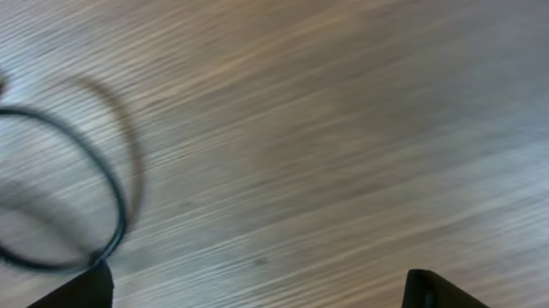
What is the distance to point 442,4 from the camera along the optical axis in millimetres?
189

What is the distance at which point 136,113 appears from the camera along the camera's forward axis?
206mm

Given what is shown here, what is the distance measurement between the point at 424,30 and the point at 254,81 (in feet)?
0.288

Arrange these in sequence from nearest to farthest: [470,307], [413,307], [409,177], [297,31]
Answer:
[470,307] → [413,307] → [297,31] → [409,177]

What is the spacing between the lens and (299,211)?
22.4cm

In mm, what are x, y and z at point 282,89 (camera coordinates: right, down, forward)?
(4, -33, 202)

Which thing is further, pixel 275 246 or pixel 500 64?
pixel 275 246

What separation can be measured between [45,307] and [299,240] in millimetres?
171

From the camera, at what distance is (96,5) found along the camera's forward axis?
189 millimetres

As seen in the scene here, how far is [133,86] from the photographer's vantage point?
201mm

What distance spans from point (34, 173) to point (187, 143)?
0.090 m

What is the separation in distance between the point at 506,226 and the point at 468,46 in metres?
0.107

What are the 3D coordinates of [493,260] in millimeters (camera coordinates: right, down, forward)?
(129, 63, 234)

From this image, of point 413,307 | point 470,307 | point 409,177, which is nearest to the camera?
point 470,307

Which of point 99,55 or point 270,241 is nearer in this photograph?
point 99,55

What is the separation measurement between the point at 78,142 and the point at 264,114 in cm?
10.3

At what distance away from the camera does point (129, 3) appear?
188mm

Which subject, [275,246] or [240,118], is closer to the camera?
[240,118]

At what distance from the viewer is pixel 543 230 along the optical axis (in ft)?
0.748

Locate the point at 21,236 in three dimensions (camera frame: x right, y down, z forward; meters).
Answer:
(-0.152, 0.049, 0.229)

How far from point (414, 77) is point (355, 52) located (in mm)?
33

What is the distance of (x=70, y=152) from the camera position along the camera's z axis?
0.696 ft

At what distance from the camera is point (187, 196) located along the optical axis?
22.1 cm
